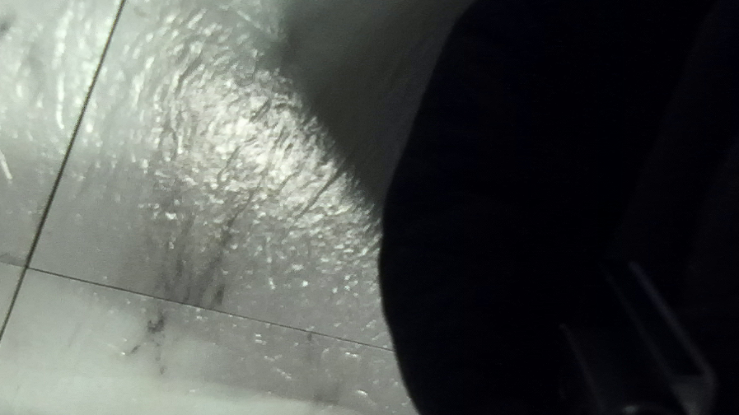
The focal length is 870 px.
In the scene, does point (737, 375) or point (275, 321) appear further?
point (275, 321)

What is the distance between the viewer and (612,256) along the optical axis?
14.9 centimetres

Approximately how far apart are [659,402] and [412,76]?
13.3 centimetres

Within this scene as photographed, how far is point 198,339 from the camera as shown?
0.26 metres

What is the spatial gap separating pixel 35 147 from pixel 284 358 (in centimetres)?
10.4

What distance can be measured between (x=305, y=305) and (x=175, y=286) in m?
0.04

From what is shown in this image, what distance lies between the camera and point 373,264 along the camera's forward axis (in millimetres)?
266

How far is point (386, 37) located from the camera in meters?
0.23

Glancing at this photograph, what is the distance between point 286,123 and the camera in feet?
0.76

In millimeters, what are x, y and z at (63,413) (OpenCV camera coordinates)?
(-96, 65, 263)

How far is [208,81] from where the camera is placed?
0.22 metres

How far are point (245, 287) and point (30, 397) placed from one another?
7.5 cm

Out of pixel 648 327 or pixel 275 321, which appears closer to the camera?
pixel 648 327

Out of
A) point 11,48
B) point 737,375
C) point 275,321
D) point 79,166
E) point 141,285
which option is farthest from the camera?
point 275,321

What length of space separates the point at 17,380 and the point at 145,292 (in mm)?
49

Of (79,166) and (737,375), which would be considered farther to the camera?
(79,166)

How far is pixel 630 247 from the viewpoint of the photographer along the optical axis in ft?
0.48

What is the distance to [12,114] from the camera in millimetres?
208

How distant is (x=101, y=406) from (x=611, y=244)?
179mm

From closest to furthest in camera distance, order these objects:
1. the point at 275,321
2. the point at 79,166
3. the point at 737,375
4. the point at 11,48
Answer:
the point at 737,375 < the point at 11,48 < the point at 79,166 < the point at 275,321

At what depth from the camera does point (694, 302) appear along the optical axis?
0.442 ft

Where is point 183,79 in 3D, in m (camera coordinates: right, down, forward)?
(-0.046, -0.031, 0.216)

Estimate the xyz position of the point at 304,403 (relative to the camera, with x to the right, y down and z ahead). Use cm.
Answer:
(-2.2, 6.7, 29.1)
